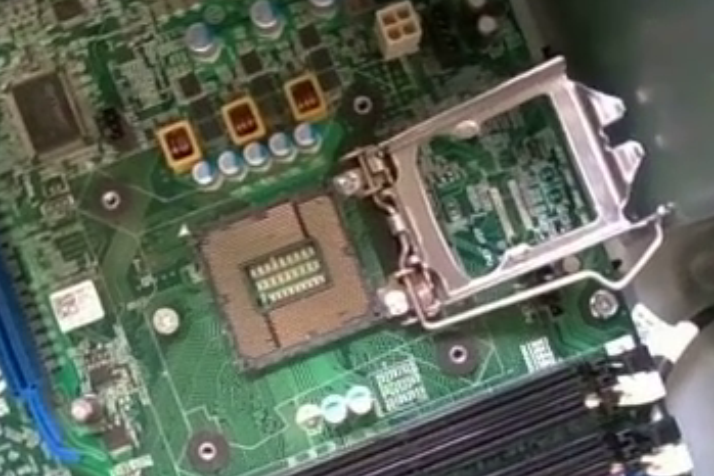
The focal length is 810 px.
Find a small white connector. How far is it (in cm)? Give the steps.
Pixel: (399, 31)
Endpoints: (390, 4), (406, 53)
Size in the image = √((406 − 390)² + (53 − 4)²) = 52 px
Real size ≈ 1.3 cm
Distance from the camera = focal length × real size ÷ size in the image = 810 × 1.3 ÷ 52 = 20.2 cm
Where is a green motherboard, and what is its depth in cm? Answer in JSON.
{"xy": [221, 342], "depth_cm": 22.8}
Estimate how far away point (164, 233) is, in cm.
22.7
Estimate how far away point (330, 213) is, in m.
0.225
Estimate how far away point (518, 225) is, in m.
0.229
